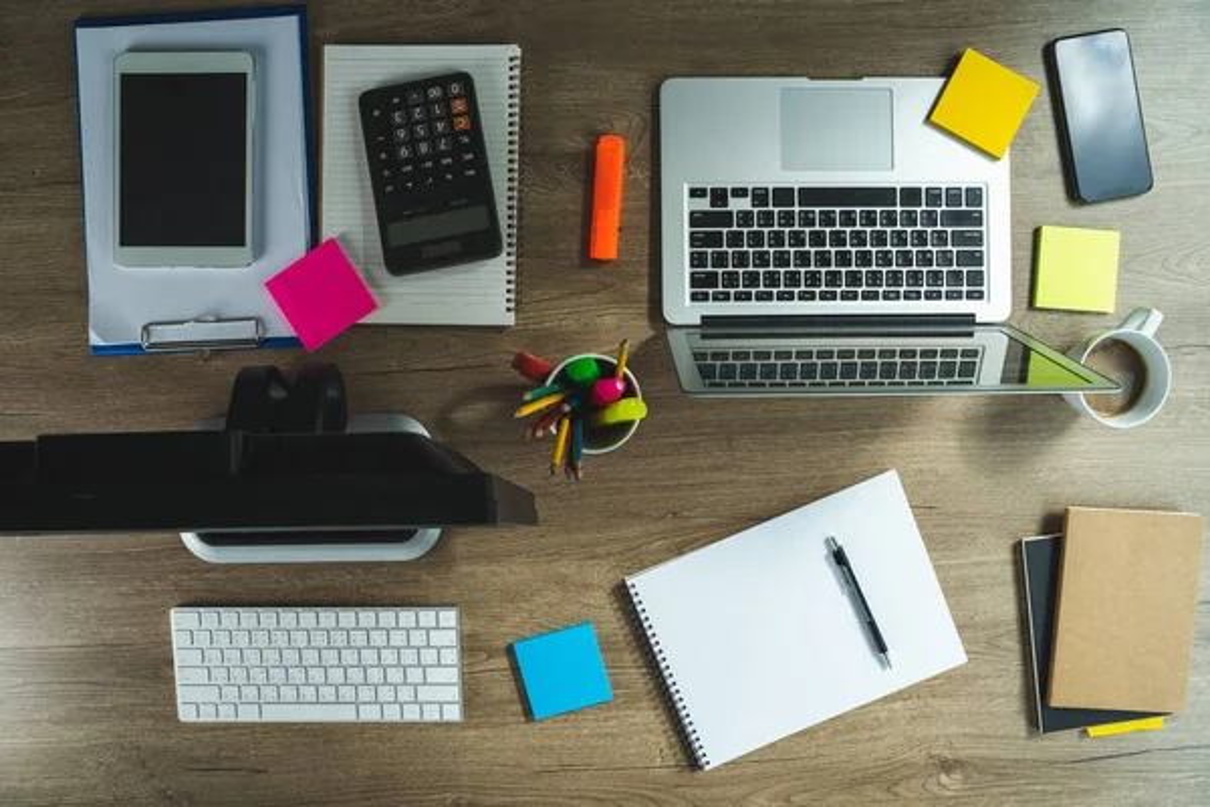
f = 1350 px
The real width of the monitor stand @ 317,539 is roughly 0.8 feet.
The real width of the white tablet @ 184,158 is roughly 0.4 feet.
The real width of the silver laptop @ 837,245 is roughly 1.1 feet.
Taking its longest dimension, the laptop keyboard @ 835,243 measures about 0.9 feet.
The longest measurement of the white wireless keyboard @ 317,664 is around 0.9 feet.
The overall length of the white tablet @ 184,158 works out to 0.7 feet.
